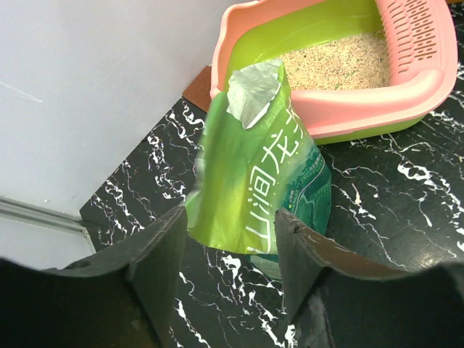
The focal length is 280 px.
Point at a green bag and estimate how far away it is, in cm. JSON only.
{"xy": [262, 164], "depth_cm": 30.9}
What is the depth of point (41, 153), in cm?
59.4
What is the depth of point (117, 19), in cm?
53.2
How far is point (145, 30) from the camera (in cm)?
57.4
